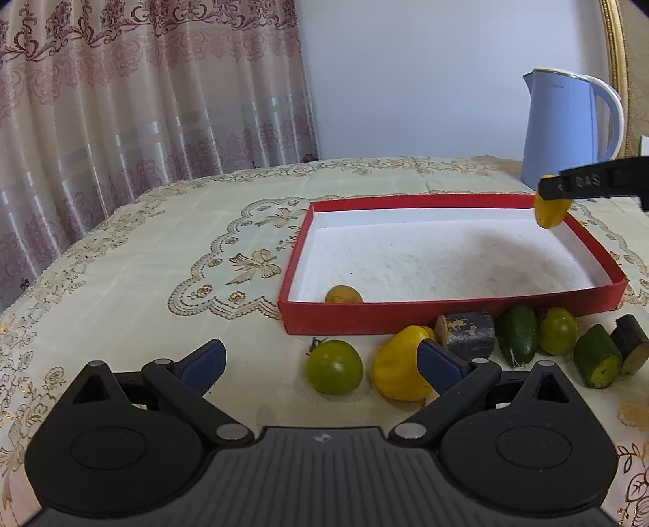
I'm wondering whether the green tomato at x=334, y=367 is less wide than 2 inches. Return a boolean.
True

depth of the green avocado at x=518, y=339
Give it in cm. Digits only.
16.7

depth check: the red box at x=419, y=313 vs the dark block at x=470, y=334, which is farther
red box

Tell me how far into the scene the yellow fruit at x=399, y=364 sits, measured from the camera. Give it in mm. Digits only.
161

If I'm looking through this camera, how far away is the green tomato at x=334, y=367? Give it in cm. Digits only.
17.1

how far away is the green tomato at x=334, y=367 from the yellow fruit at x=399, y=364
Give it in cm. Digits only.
3.7

